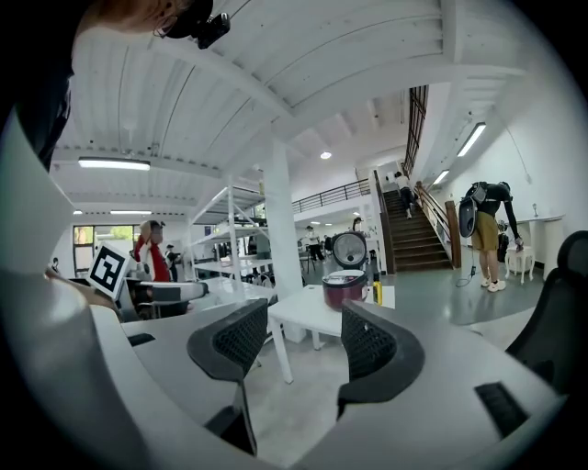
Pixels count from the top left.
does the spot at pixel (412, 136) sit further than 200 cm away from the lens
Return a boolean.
True
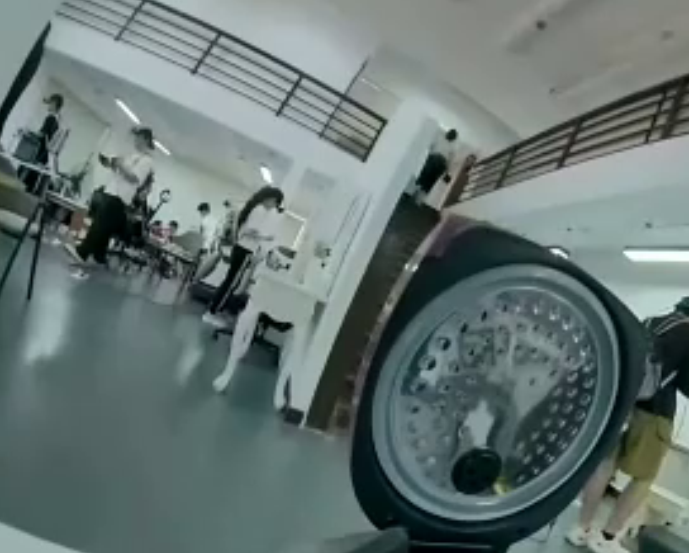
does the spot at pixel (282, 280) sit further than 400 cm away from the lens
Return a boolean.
False
